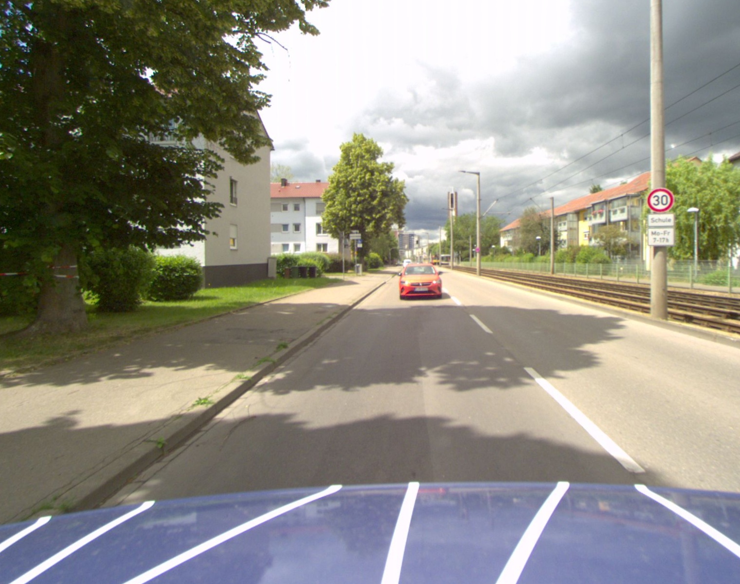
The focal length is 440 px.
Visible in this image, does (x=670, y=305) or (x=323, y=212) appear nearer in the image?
(x=670, y=305)

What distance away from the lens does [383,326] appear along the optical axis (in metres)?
11.6

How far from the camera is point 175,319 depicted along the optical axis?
40.3ft

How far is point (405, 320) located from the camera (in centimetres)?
1235

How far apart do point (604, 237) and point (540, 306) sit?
3495cm

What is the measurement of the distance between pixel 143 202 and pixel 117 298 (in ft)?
19.3

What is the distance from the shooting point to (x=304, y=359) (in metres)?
8.14

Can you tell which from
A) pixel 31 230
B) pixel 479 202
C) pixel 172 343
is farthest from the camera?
pixel 479 202

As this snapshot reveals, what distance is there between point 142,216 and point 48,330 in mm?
2616

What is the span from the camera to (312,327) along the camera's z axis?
1108cm

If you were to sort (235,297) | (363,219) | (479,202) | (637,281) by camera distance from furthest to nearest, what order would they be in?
(363,219)
(479,202)
(637,281)
(235,297)

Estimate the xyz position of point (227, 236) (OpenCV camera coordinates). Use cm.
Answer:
(-745, -304, 2449)

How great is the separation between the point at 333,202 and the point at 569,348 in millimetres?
44176

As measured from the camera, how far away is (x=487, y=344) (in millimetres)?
8694

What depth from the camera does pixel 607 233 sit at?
4270 centimetres

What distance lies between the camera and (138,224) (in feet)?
28.9

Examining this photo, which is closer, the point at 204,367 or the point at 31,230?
the point at 204,367

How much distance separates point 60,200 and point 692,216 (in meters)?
30.0

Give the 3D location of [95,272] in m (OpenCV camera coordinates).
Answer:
(-7.29, -0.57, 12.77)

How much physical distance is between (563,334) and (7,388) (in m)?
9.21

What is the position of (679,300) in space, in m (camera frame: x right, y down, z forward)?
(11.72, 0.31, 15.56)

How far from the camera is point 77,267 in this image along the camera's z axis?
8.48m

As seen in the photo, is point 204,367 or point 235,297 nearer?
point 204,367
